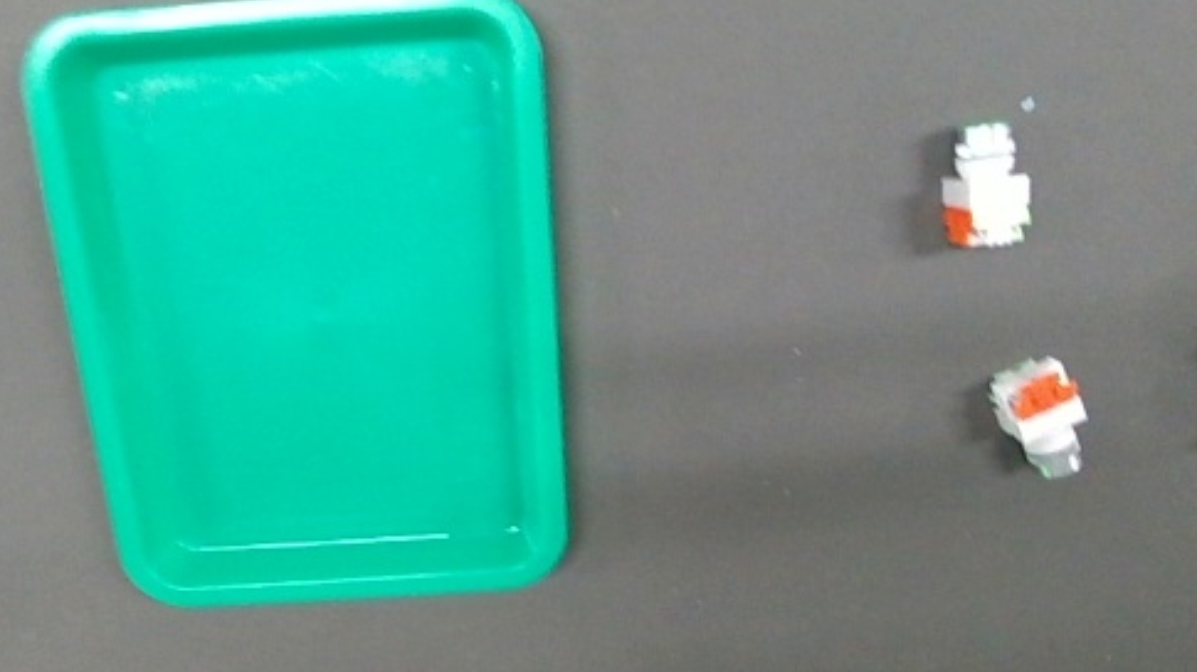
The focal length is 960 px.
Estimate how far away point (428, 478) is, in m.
0.57
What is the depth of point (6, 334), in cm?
55.2
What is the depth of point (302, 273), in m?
0.54
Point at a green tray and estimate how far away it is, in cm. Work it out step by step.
Position in the image: (302, 292)
Opposite edges: (70, 317), (558, 281)
Size in the image = sqrt((558 - 70)**2 + (317 - 281)**2) = 489 px
Real size ~ 26.7 cm
Distance = focal length * real size / size in the image = 960 * 26.7 / 489 = 52.4 cm
